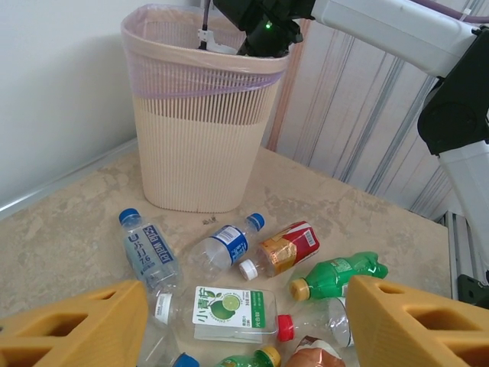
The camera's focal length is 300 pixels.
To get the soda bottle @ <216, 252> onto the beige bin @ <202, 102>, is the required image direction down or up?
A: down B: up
B: up
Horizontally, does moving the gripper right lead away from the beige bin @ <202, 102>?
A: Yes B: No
A: Yes
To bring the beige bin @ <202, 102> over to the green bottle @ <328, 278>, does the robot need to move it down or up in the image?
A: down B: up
A: down
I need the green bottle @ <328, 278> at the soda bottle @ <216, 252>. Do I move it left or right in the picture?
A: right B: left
B: left
